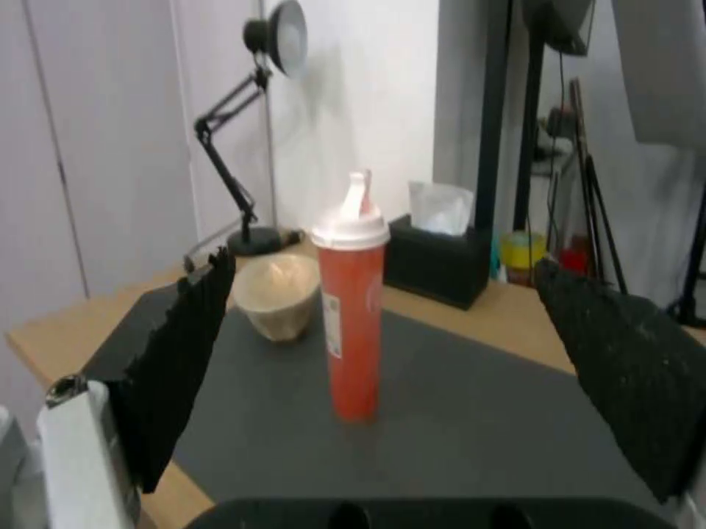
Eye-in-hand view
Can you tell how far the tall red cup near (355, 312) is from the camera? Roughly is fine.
Approximately 39 cm.

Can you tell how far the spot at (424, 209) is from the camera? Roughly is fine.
Approximately 73 cm.

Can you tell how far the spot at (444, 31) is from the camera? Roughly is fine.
Approximately 78 cm.

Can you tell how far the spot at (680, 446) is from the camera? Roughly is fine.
Approximately 7 cm.

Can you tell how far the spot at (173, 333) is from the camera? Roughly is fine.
Approximately 8 cm.

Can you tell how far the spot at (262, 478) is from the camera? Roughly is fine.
Approximately 38 cm.

